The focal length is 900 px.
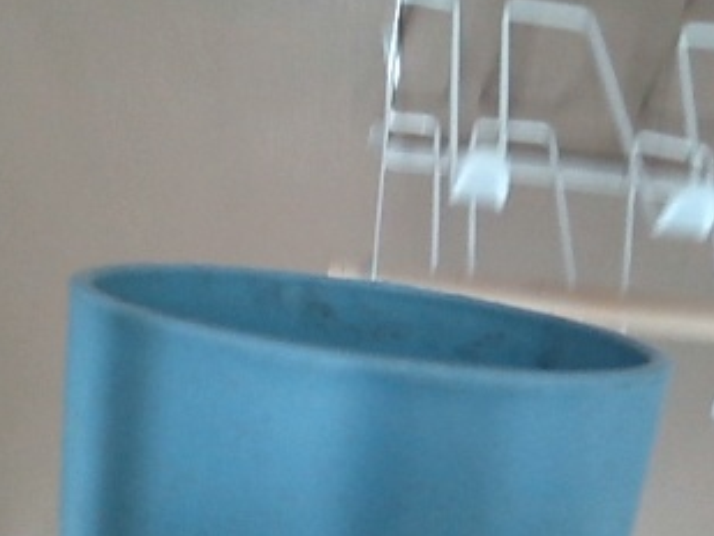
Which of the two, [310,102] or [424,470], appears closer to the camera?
[424,470]

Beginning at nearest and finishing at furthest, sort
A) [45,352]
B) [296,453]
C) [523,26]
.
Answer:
[296,453]
[523,26]
[45,352]

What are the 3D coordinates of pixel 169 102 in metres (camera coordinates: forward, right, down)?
(0.522, -0.106, -0.093)

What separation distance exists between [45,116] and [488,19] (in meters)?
0.26

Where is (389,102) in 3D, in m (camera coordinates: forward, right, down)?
(0.500, 0.018, -0.090)

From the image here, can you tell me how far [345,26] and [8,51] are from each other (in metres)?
0.19

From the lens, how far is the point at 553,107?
1.611 feet

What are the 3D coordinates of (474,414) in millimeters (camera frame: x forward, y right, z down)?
(91, 12, 15)

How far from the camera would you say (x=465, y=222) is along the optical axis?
561 mm

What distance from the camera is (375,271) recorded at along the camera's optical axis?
60.1 centimetres

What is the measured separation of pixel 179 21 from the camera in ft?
1.59

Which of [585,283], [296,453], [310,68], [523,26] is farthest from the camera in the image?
[585,283]

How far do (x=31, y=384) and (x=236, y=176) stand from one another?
0.999 ft

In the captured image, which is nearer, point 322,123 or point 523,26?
point 523,26

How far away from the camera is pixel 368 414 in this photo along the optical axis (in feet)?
0.30

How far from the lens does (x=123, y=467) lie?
0.10 m

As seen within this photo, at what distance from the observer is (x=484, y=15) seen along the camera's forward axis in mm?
458

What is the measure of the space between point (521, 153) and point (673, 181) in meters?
0.09

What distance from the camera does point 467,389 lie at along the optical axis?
0.295 feet

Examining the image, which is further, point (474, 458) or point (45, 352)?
point (45, 352)

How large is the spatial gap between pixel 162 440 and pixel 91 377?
12 millimetres

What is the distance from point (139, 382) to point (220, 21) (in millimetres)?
411

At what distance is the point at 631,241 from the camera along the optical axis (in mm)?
548
